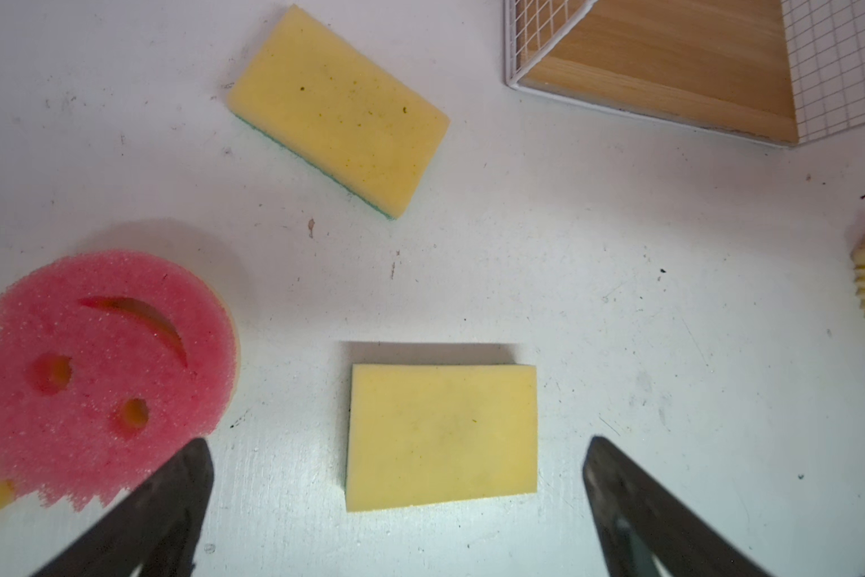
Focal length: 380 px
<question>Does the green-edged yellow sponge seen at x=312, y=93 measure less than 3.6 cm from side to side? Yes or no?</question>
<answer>no</answer>
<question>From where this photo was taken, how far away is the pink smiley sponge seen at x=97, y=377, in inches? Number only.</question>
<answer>6.3</answer>
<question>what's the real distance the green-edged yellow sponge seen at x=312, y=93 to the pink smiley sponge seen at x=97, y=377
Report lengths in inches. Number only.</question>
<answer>6.5</answer>
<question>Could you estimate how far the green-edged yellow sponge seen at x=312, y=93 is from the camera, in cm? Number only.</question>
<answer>21.8</answer>
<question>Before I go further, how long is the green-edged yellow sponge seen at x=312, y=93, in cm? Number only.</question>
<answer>11.3</answer>
